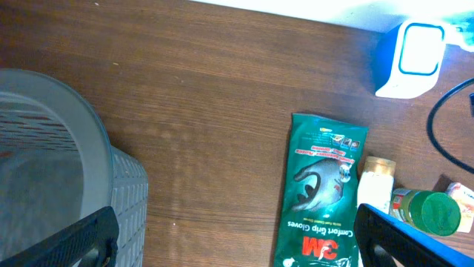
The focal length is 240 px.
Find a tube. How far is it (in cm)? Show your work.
Location: (375, 189)
Edges: (360, 181), (392, 187)
Size in the image = √((392 - 360)² + (187 - 181)²) = 33 px
Physical size ≈ 5.3 cm
Distance from the camera = focal length × physical size / size in the image = 240 × 5.3 / 33 = 38.5 cm
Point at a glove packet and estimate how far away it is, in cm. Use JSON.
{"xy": [322, 193], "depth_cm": 41.8}
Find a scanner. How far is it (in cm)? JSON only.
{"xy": [415, 53], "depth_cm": 41.6}
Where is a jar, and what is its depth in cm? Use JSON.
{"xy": [432, 212], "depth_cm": 36.6}
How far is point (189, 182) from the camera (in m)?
0.43
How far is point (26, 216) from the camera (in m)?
0.38
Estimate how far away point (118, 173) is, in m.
0.22
